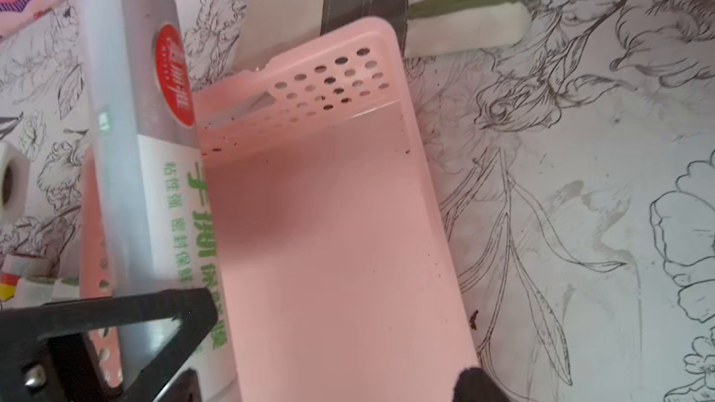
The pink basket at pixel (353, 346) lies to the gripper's right.
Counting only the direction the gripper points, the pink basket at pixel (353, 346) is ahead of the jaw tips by 13.2 centimeters.
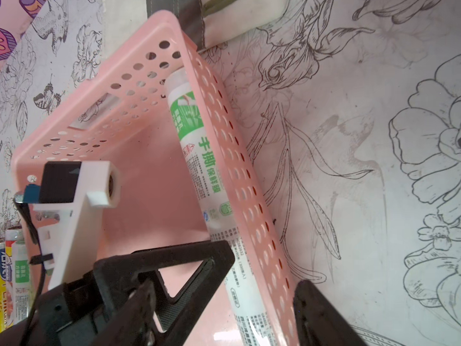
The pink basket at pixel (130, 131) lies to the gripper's left.
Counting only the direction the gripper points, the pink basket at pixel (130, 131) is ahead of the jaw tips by 19.4 centimeters.
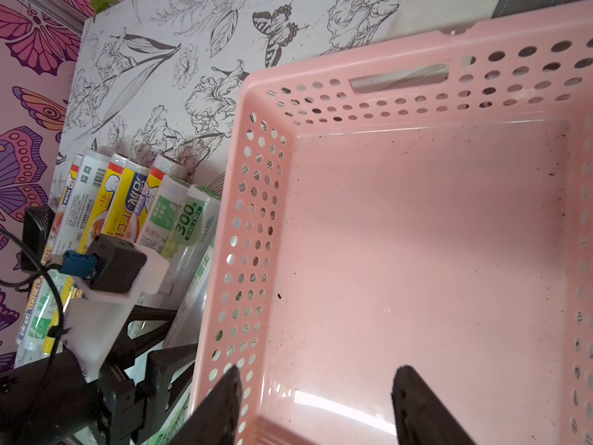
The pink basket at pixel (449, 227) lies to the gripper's right.
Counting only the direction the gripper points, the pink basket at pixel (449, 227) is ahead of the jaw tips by 13.1 centimeters.
